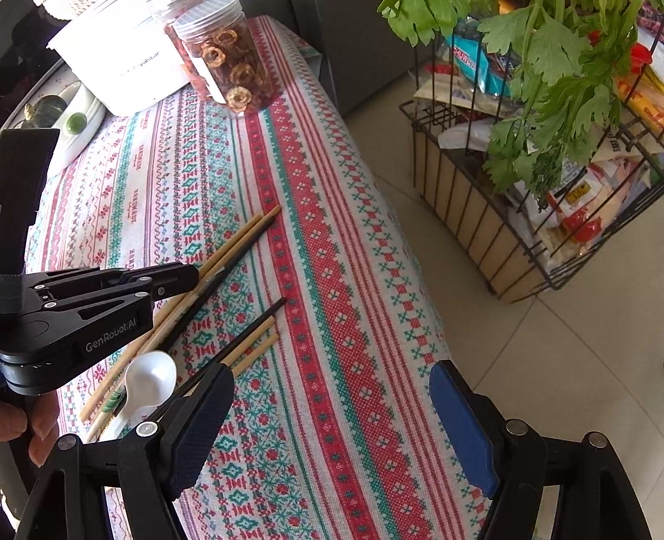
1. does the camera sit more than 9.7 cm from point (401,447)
Yep
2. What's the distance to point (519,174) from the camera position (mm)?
121 mm
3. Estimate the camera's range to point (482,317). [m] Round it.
0.48 m
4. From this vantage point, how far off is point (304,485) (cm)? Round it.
15 cm
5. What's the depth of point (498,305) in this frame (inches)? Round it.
19 in
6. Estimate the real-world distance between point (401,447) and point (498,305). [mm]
418 mm
